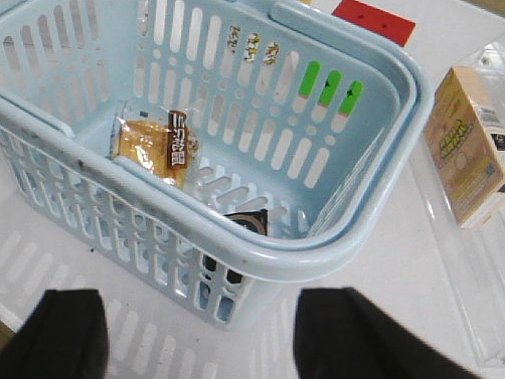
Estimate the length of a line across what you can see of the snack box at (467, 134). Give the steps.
Real size: about 15.6 cm
Edge pixels: (446, 75), (495, 211)
Size in pixels = sqrt((495 - 446)^2 + (211 - 75)^2) = 145 px
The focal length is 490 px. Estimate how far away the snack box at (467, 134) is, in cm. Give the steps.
Distance = focal length * real size / size in pixels = 490 * 15.6 / 145 = 52.7 cm
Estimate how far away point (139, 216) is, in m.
0.36
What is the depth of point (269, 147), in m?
0.48
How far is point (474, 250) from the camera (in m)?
0.50
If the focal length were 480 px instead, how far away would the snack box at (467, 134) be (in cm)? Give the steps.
Distance = focal length * real size / size in pixels = 480 * 15.6 / 145 = 51.6 cm
